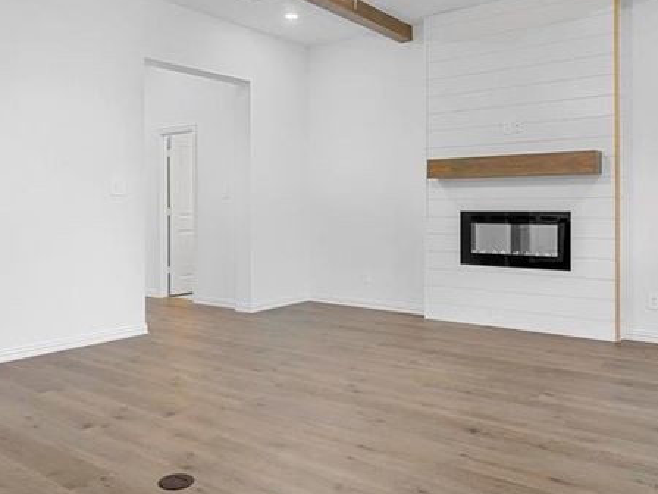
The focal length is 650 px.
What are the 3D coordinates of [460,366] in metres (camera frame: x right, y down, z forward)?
(0.89, 0.80, 4.52)

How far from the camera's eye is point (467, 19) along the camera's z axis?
592cm

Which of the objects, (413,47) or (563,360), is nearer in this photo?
(563,360)

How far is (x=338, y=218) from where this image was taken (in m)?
7.24

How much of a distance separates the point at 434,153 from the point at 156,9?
286 centimetres

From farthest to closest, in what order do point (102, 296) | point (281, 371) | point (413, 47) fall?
point (413, 47)
point (102, 296)
point (281, 371)

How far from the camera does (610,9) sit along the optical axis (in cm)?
518

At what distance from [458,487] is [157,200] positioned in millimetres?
6043

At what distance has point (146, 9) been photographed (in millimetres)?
5443

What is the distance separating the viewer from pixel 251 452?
3013mm

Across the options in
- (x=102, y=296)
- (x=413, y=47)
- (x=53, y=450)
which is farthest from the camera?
(x=413, y=47)

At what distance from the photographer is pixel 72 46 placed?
16.1 ft

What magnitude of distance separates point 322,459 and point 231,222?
173 inches

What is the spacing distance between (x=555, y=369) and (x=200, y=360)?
2.43 metres

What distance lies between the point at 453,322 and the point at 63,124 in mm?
3788

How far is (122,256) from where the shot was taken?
5394 millimetres

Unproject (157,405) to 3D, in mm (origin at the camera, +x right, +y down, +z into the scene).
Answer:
(-950, 866, 3674)

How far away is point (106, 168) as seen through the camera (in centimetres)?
522

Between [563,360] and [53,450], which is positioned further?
[563,360]

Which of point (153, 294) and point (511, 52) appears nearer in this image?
point (511, 52)

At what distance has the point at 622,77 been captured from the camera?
531 cm

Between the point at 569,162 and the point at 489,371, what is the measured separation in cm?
199

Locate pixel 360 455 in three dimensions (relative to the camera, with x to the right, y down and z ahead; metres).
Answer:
(0.14, 0.91, 2.97)
